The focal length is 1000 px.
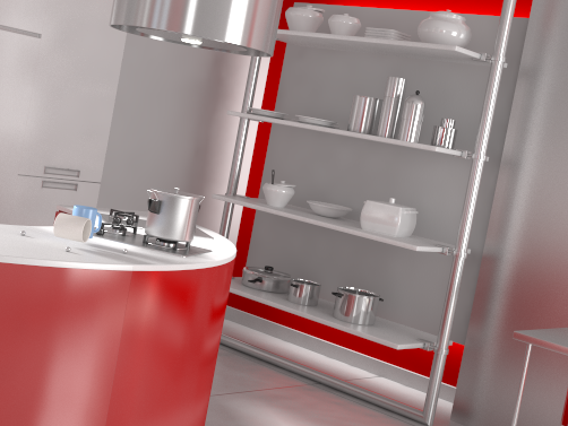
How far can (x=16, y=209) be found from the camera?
18.4 feet

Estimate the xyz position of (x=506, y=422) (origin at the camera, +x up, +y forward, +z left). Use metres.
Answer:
(-1.08, 5.27, -1.15)

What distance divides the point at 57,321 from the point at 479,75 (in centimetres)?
331

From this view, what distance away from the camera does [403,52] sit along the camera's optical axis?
5.55 m

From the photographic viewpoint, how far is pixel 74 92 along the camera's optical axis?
18.9 ft

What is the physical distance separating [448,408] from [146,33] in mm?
2941

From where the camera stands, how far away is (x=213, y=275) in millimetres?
3535

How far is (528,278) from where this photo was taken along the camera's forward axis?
5.23 meters

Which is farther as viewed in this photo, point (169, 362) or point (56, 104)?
point (56, 104)

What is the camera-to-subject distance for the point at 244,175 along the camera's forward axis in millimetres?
6986

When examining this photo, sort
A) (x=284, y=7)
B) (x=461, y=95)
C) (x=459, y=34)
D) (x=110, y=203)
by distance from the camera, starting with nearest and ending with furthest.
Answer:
(x=459, y=34), (x=461, y=95), (x=110, y=203), (x=284, y=7)

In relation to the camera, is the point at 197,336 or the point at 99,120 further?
the point at 99,120

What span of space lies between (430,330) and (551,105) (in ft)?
4.63

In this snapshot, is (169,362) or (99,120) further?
(99,120)

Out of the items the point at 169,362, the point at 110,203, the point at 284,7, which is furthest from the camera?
the point at 284,7

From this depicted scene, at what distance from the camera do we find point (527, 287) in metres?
5.23

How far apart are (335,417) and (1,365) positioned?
2532 millimetres

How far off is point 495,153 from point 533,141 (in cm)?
27

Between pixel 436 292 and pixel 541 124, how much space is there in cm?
111

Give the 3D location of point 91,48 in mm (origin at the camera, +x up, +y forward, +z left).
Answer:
(962, 5779, 1123)

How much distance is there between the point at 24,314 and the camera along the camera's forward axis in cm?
290

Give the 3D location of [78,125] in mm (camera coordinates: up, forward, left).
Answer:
(510, 5820, 1202)

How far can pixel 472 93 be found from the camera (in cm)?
558
